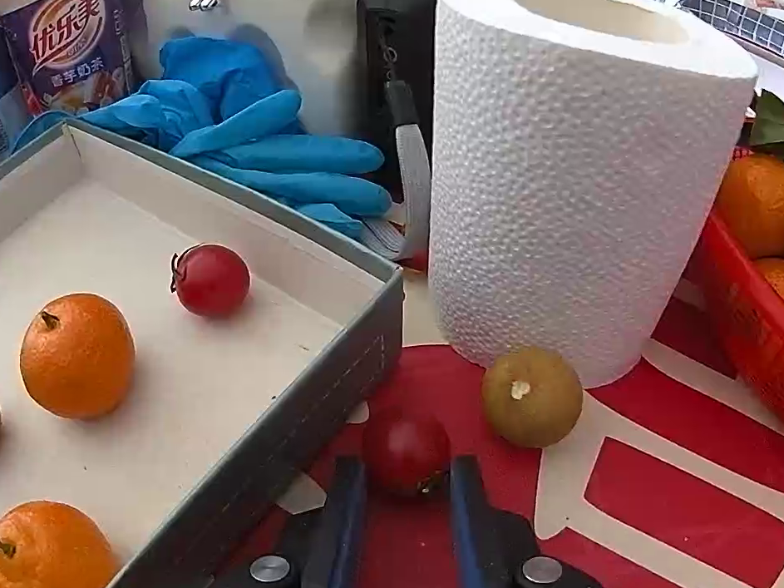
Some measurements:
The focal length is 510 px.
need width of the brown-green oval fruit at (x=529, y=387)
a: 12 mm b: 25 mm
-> b
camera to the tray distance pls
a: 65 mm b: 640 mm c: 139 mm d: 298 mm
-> c
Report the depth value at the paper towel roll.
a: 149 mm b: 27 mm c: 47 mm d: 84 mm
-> d
